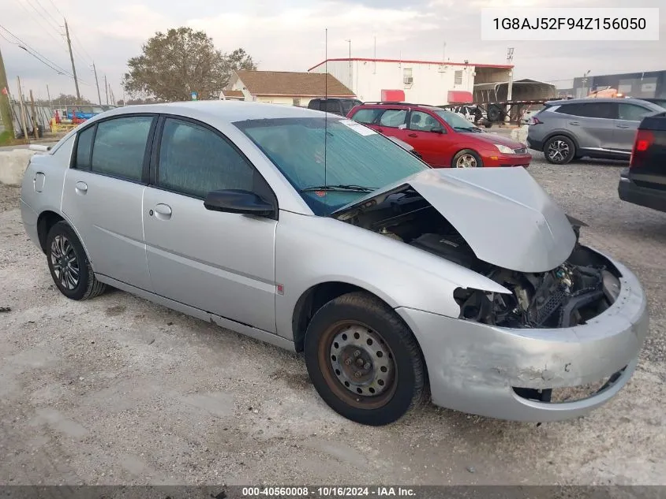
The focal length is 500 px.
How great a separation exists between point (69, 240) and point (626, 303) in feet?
13.0

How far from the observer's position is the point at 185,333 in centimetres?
373

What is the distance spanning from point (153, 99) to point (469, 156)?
149 feet

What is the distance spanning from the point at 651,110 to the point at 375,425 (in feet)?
37.8

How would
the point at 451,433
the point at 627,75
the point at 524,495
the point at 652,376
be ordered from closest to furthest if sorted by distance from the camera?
the point at 524,495
the point at 451,433
the point at 652,376
the point at 627,75

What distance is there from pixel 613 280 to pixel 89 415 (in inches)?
121

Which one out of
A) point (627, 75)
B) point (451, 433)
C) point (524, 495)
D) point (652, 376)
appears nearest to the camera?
point (524, 495)

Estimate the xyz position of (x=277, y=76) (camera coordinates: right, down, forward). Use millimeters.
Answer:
(-5255, -16404, 47277)

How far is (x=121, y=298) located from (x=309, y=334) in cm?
241

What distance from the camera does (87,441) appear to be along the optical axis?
2.57 m

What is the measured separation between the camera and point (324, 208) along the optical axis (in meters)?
2.77

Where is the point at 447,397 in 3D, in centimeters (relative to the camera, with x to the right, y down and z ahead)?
(54, 70, 235)

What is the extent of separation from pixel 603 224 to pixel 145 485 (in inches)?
257

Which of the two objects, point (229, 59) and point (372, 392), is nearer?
point (372, 392)

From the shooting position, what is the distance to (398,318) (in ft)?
7.86

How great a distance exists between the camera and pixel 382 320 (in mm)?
2385

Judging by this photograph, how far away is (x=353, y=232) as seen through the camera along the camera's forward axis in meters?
2.54

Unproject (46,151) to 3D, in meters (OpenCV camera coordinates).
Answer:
(-2.64, -0.90, 4.62)

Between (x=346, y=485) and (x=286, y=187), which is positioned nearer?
(x=346, y=485)

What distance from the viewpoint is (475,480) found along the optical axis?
2305 millimetres

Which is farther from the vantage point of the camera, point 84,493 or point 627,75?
point 627,75

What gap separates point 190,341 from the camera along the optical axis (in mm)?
3601

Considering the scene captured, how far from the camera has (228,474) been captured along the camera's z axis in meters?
2.34
